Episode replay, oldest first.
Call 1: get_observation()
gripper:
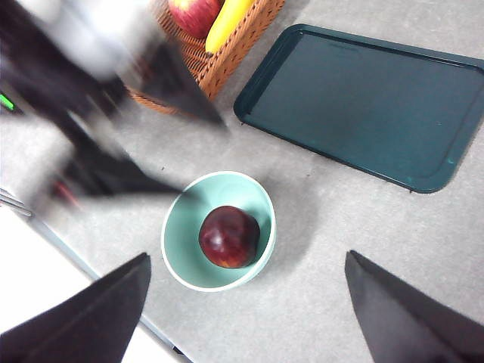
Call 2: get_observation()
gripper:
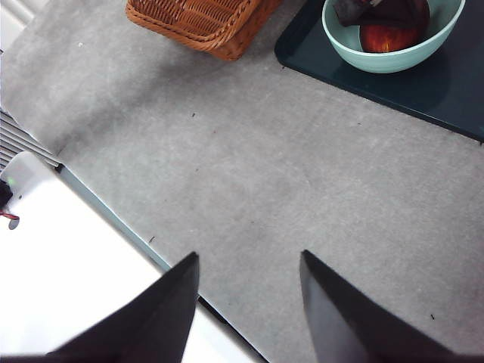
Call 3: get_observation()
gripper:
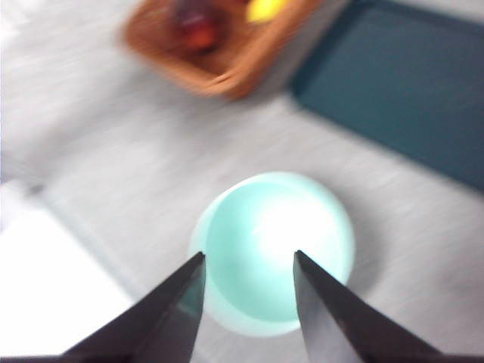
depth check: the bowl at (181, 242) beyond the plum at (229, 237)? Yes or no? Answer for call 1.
yes
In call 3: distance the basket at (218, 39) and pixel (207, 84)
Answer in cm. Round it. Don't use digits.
eleven centimetres
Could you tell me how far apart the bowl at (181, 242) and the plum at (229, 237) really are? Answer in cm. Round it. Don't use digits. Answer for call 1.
eight centimetres
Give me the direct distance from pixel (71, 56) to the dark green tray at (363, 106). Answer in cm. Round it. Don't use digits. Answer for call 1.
thirty-one centimetres
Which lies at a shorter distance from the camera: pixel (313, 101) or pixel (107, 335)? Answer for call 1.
pixel (107, 335)
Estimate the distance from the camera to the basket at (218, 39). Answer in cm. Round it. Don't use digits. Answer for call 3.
forty-one centimetres
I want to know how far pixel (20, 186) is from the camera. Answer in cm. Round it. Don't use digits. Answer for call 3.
forty-five centimetres
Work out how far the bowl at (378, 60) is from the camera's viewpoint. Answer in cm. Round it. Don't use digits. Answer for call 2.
thirty centimetres
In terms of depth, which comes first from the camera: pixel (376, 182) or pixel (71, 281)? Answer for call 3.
pixel (376, 182)
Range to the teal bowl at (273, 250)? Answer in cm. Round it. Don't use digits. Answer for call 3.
thirty-one centimetres
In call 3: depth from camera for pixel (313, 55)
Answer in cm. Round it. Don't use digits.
thirty-seven centimetres
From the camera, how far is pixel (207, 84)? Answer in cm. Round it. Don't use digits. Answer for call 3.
thirty-three centimetres
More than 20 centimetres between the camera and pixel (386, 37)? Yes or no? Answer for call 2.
yes
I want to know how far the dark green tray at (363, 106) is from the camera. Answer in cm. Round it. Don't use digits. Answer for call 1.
thirty-nine centimetres
